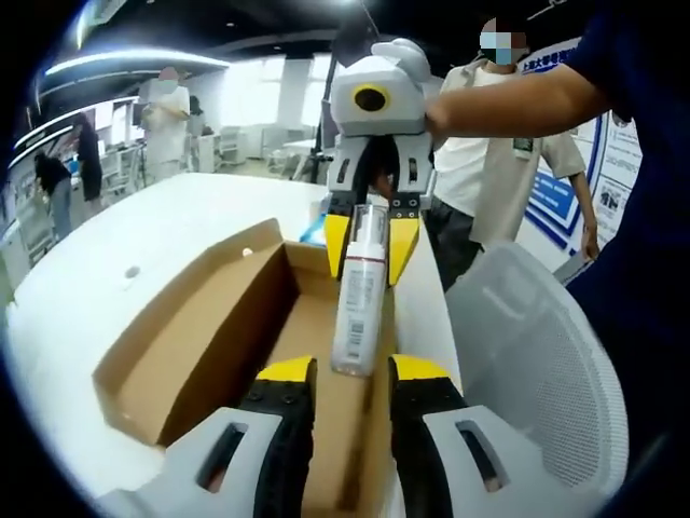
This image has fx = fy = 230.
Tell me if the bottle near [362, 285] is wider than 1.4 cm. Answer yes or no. Yes
